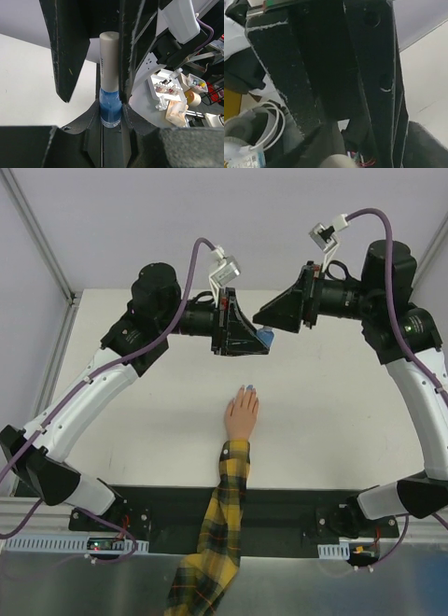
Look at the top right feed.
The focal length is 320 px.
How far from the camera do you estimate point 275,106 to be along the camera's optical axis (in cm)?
105.1

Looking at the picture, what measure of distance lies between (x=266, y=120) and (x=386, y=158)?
0.952 m

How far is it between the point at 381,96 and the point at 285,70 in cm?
5.0

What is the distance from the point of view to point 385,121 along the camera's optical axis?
163 mm

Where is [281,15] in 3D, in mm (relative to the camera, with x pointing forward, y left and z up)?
(152, 25, 32)

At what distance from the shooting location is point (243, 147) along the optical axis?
38.81 inches

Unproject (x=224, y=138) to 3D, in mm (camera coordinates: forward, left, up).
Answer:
(1025, 340, -168)

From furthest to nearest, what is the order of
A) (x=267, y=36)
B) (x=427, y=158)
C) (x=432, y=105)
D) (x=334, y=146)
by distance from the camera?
(x=432, y=105), (x=267, y=36), (x=334, y=146), (x=427, y=158)

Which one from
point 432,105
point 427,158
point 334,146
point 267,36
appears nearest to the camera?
point 427,158

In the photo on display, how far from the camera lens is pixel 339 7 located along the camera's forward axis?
0.518 feet

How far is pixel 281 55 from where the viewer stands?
0.159 m

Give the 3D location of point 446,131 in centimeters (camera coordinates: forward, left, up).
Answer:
(64.5, -23.1, -9.9)

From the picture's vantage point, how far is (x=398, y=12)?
2.871 ft

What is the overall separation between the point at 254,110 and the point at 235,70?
623mm

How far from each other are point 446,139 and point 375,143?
52.0 cm

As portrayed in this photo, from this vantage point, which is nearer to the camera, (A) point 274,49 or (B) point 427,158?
(B) point 427,158

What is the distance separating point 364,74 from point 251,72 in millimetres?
388

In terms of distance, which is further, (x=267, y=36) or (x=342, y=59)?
(x=342, y=59)

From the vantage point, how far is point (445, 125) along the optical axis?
0.655 meters

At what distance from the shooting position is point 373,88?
162mm

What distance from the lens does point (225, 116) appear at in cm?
279.4

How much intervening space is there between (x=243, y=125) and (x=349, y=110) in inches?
37.32
